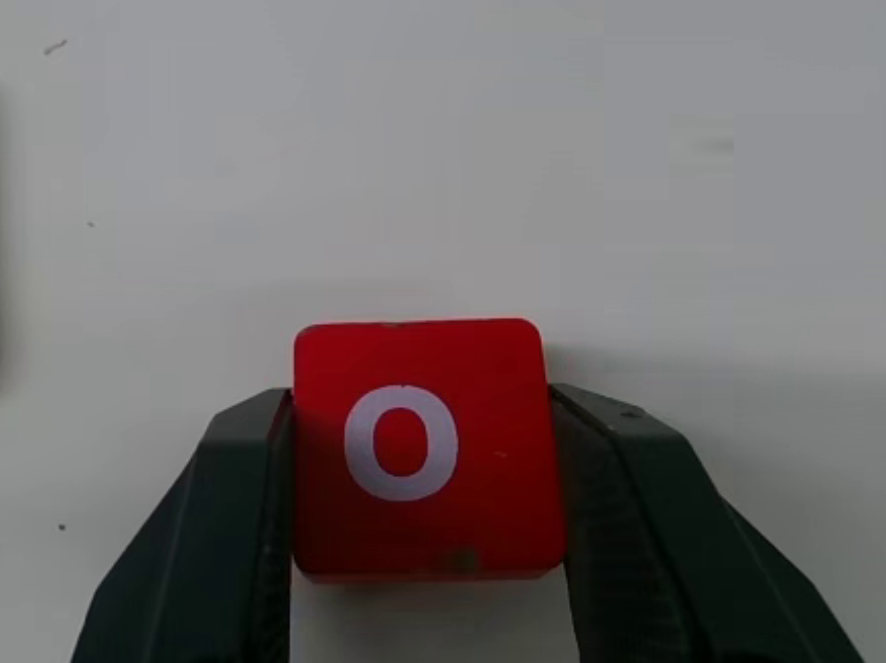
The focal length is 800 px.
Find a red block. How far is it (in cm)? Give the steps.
Position in the image: (428, 481)
Edges: (422, 324), (431, 579)
Size in pixels = √((431 − 422)² + (579 − 324)²) = 255 px
Real size ≈ 2.9 cm
Distance = focal length × real size ÷ size in pixels = 800 × 2.9 ÷ 255 = 9.1 cm
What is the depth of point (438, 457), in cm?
9.0
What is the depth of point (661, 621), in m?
0.064
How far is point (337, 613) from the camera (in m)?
0.104
